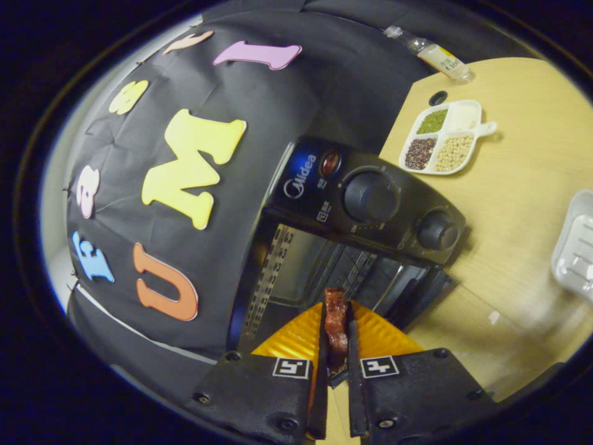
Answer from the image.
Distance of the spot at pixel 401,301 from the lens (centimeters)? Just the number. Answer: 17.2
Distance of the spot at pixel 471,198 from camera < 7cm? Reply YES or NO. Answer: NO.
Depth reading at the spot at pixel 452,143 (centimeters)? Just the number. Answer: 19.3
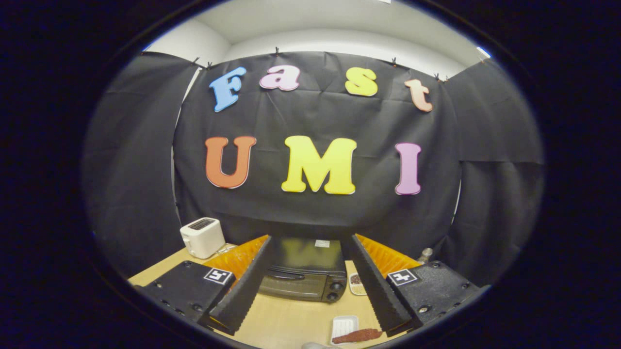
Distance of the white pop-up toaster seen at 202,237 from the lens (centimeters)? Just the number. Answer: 49.1
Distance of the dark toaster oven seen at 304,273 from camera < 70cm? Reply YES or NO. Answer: YES.
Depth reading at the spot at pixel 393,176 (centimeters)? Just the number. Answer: 71.9
